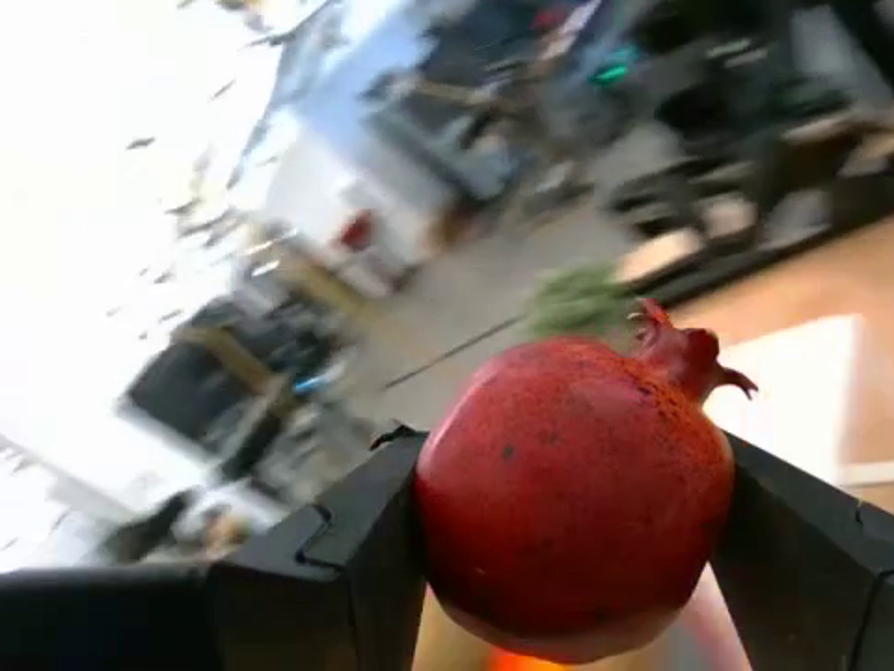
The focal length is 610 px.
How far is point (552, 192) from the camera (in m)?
5.41
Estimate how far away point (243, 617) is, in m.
0.04
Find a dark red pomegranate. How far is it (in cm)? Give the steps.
Position in the image: (574, 491)
Opposite edges: (454, 405), (711, 550)
Apparent span = sqrt((711 - 454)**2 + (550 - 405)**2) = 295 px
True span ~ 4.0 cm
Distance = focal length * true span / apparent span = 610 * 4.0 / 295 = 8.3 cm
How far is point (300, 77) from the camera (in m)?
4.80
